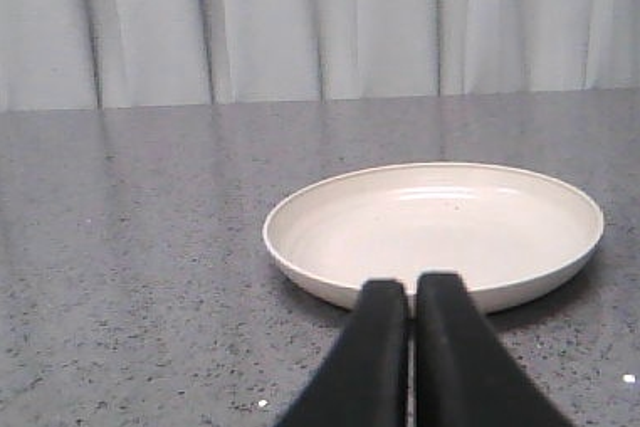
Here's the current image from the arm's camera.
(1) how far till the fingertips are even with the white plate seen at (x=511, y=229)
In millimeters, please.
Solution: Something like 348 mm.
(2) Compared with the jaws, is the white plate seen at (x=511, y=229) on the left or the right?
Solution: Confirmed: right.
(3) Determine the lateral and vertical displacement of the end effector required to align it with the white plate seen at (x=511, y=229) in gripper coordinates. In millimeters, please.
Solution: Move 69 mm to the right and 177 mm down.
